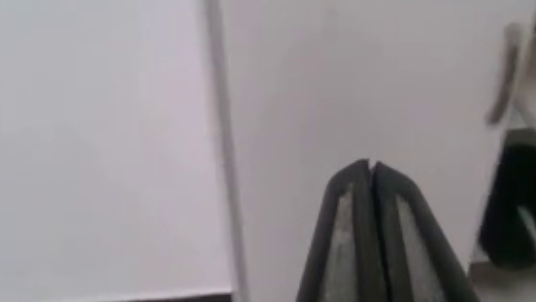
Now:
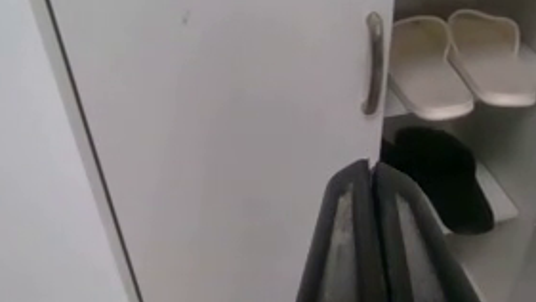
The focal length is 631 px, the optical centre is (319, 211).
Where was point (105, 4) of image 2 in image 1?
out of view
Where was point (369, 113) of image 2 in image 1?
[491, 123]
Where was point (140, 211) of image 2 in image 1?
[261, 191]
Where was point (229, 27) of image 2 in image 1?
[375, 24]
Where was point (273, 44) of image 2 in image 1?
[413, 45]
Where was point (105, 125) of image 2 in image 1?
[244, 105]
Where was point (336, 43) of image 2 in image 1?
[474, 49]
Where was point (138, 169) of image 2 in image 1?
[266, 151]
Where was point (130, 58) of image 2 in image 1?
[278, 44]
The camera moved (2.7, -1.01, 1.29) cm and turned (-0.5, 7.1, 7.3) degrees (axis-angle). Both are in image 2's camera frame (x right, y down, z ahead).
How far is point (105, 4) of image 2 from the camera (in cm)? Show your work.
Match in image 1: out of view, so can't triangulate
Depth ≈ 37.4 cm
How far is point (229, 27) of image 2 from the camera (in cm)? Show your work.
Match in image 1: (375, 24)
Lens distortion: small
With the camera's turn undone = (375, 24) rotated by (0.5, -7.1, -7.3) degrees = (272, 18)
Parallax in x = 272 - 229 = 43 px
Pixels from centre = 272 - 319 = -47 px
Depth = (focal length × move right - pixels from centre × move ahead) / parallax = (631 × 2.7 - (-47) × 1.29) / 43 = (1703.7 - (-60.63)) / 43 = 1764.33 / 43 = 41.0 cm
